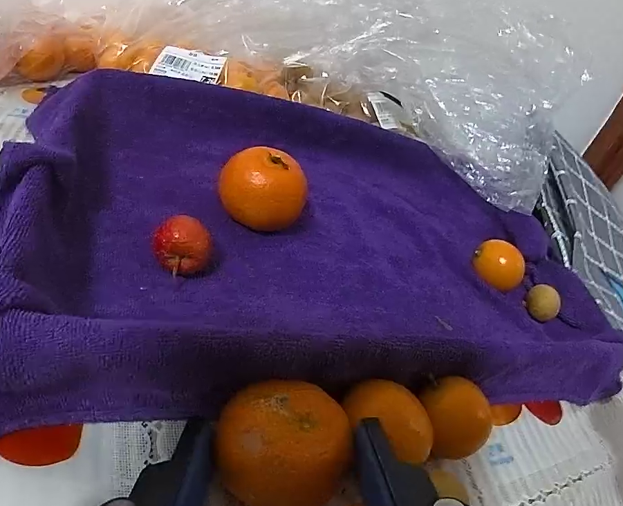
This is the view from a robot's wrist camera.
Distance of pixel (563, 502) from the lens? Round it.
0.15 m.
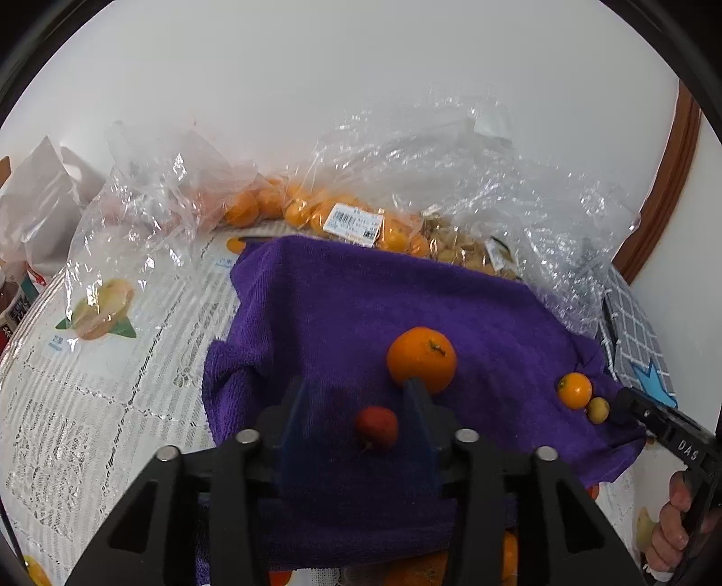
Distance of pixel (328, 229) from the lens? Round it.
0.28 m.
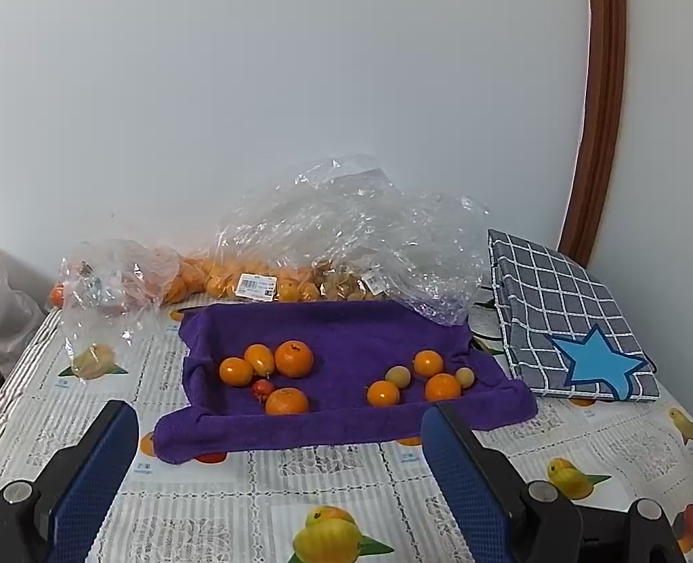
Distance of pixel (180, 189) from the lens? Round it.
0.61 m.
